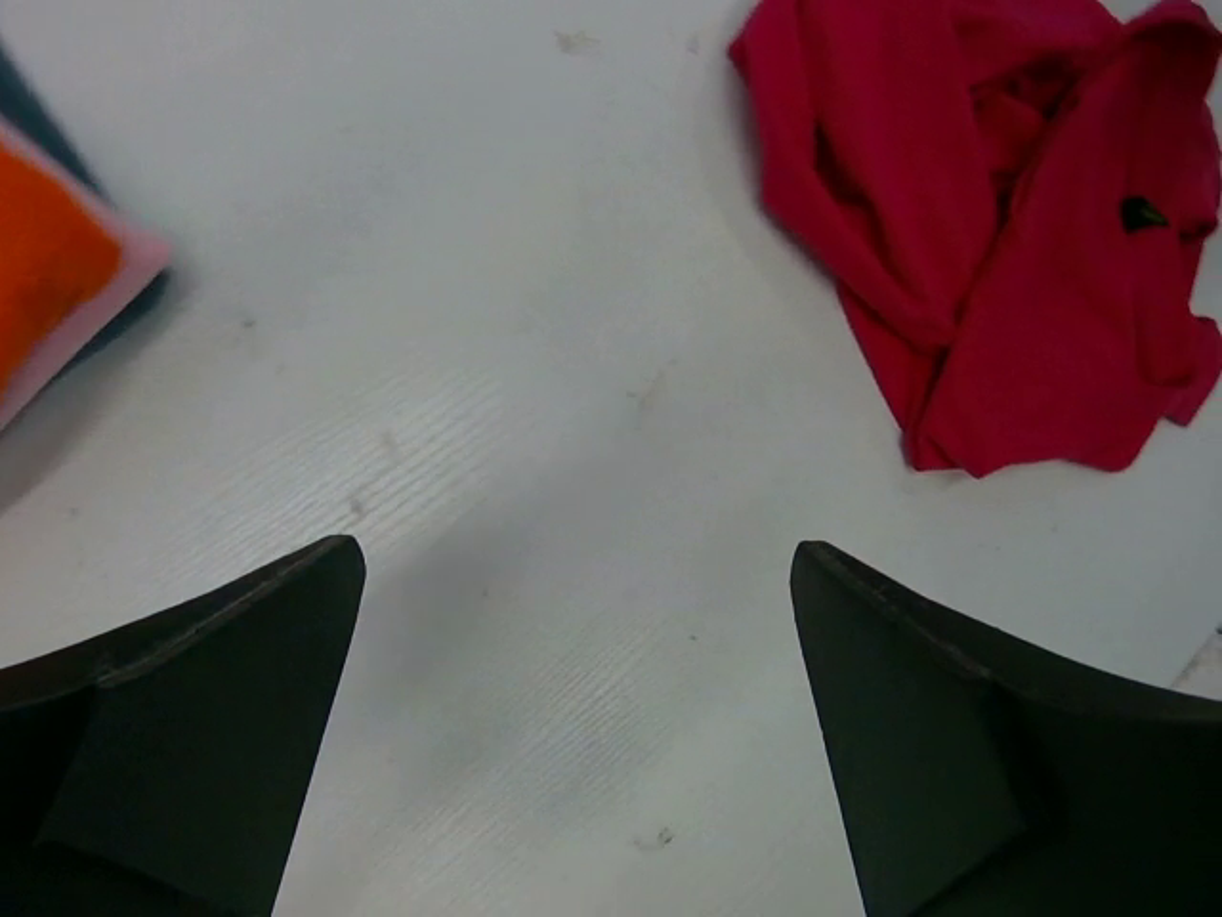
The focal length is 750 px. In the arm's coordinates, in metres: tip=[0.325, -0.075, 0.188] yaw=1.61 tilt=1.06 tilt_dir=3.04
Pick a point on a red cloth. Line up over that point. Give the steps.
Red cloth: pixel (957, 148)
Spot straight below the gripper: (496, 572)
Error right in the picture ≈ 0.197 m
Error up in the picture ≈ 0.190 m
Picture right, in the arm's axes = (cos(yaw), sin(yaw)) = (cos(1.61), sin(1.61)) = (-0.039, 0.999)
Picture up, in the arm's axes = (-sin(yaw), cos(yaw)) = (-0.999, -0.039)
Move = error right × picture right + error up × picture up = 0.197 × (-0.039, 0.999) + 0.190 × (-0.999, -0.039) = (-0.197, 0.189) m
New position = tip + move = (0.325, -0.075) + (-0.197, 0.189) = (0.128, 0.114) m
Length of the move = √((-0.197)² + 0.189²) = 0.273 m
Lined up before the move (within 0.02 m)? 0.273 ≥ 0.02, so no
